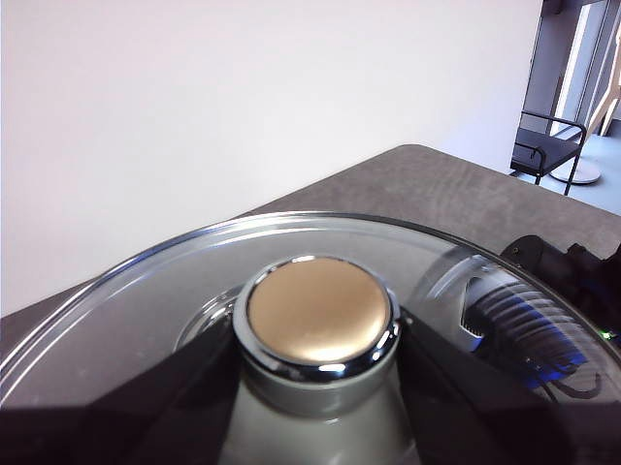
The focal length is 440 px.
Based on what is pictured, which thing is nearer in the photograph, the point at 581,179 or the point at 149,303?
the point at 149,303

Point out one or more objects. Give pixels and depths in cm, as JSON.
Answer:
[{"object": "lid", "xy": [147, 310], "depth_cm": 17.2}]

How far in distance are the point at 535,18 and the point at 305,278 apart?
1685 mm

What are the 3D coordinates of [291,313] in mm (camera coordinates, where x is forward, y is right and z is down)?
(106, -6, 19)

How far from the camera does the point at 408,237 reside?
198 mm

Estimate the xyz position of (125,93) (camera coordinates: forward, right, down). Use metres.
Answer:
(0.717, -0.311, -0.226)

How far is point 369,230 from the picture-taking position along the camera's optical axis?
20.3cm

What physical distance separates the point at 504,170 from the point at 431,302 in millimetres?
1766

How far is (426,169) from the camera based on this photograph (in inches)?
43.86

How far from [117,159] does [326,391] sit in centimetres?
75.9

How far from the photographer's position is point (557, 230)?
87.2 cm

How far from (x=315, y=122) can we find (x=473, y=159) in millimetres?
785

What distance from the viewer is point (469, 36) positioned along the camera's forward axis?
4.111 feet

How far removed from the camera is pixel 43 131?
2.180ft

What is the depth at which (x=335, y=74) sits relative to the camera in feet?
3.238

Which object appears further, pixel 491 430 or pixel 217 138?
pixel 217 138

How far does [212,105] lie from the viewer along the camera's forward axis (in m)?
0.824

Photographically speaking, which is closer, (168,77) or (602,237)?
(168,77)
